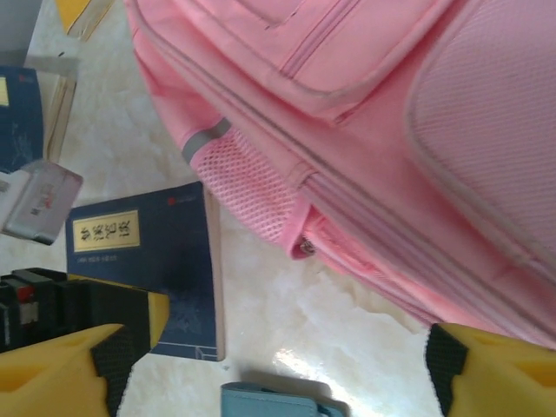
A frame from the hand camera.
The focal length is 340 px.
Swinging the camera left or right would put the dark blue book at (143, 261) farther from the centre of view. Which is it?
right

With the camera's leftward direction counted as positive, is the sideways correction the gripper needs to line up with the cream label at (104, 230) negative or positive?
positive

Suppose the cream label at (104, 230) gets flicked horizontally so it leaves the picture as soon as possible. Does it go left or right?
left

